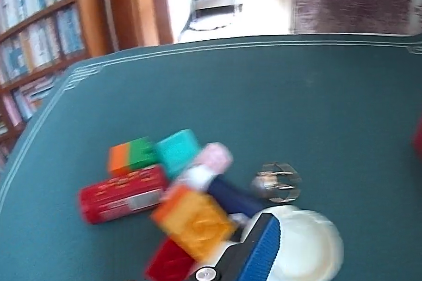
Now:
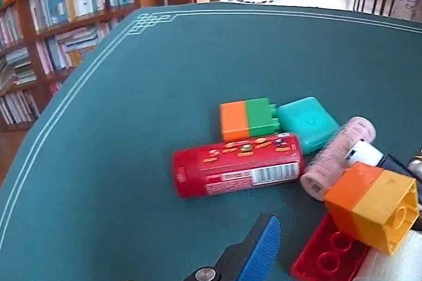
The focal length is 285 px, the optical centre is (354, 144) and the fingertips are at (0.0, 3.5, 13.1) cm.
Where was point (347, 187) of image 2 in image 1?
[164, 210]
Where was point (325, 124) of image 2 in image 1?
[188, 153]
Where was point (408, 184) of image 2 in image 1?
[202, 203]
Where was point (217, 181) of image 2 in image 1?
[106, 209]
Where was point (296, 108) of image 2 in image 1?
[171, 141]
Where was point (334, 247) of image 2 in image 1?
[176, 257]
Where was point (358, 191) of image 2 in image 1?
[166, 213]
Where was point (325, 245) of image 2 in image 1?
[170, 255]
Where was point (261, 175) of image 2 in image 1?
[137, 201]
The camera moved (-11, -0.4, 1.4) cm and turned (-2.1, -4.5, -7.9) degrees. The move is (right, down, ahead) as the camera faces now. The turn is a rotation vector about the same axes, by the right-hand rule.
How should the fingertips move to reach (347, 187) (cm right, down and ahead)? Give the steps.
Same point in image 1: (164, 210)
Lens distortion: too large to triangulate
Depth: about 14.9 cm
Right of the camera = (x - centre x) * depth / focal length = (347 - 354) * 14.9 / 285 = -0.4 cm
Down from the camera = (y - centre y) * depth / focal length = (187 - 144) * 14.9 / 285 = 2.2 cm
From the fingertips = (right, down, depth) - fingertips = (-0.4, 2.2, 14.9) - (0.0, 3.5, 13.1) = (-0.4, -1.3, 1.8) cm
If I closed now, would that point be between the fingertips? no
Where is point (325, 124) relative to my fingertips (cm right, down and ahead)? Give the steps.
Same point in image 1: (188, 153)
Lens distortion: too large to triangulate
Depth: about 22.9 cm
Right of the camera = (x - centre x) * depth / focal length = (325 - 354) * 22.9 / 285 = -2.3 cm
Down from the camera = (y - centre y) * depth / focal length = (124 - 144) * 22.9 / 285 = -1.6 cm
From the fingertips = (right, down, depth) - fingertips = (-2.3, -1.6, 22.9) - (0.0, 3.5, 13.1) = (-2.3, -5.1, 9.8) cm
If I closed now, would that point be between the fingertips? no
